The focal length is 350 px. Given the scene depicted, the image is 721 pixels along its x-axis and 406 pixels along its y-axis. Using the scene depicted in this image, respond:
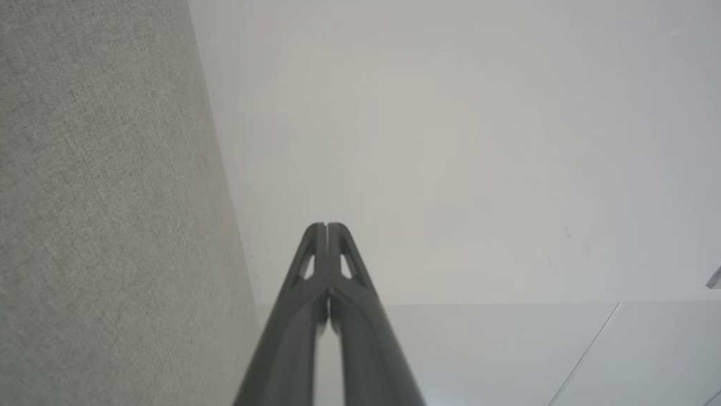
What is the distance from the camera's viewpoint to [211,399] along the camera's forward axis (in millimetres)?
337

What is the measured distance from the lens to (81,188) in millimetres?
165

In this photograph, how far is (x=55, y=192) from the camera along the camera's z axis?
0.149 meters

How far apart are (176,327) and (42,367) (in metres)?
0.119

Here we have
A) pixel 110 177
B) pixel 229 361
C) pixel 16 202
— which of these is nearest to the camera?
pixel 16 202

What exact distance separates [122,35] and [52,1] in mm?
53

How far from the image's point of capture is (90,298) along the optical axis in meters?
0.174

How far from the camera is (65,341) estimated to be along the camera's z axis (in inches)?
6.26

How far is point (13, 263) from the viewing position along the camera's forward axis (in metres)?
0.131

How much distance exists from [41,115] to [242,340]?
0.374m

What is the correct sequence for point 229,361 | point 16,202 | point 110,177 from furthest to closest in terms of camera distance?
point 229,361 → point 110,177 → point 16,202

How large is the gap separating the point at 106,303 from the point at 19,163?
0.091 meters

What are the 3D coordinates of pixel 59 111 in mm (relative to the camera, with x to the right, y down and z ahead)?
(-143, -43, 149)

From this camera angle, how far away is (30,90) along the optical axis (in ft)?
0.435

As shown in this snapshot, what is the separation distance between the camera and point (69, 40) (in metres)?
0.153

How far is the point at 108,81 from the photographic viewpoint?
18.2 cm

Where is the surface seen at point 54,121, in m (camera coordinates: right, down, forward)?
(-0.143, -0.038, 0.147)

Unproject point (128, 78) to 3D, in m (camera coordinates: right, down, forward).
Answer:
(-0.145, -0.077, 0.200)

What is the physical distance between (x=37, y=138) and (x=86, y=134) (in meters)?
0.029

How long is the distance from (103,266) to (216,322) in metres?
0.186

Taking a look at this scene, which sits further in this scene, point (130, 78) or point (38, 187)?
point (130, 78)

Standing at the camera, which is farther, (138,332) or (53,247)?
(138,332)

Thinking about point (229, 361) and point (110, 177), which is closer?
point (110, 177)
